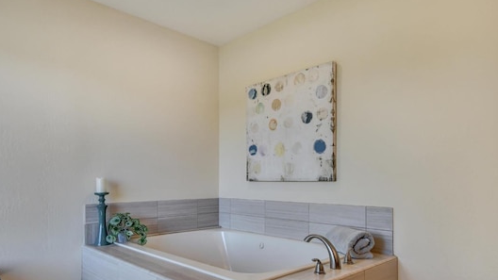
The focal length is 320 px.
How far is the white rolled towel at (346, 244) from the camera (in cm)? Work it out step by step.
Edges: (324, 234), (374, 244)
True size ≈ 32.2 cm
Size in pixels = sqrt((374 - 324)^2 + (244 - 234)^2) = 51 px
Depth = focal length * true size / size in pixels = 320 * 32.2 / 51 = 202.0 cm
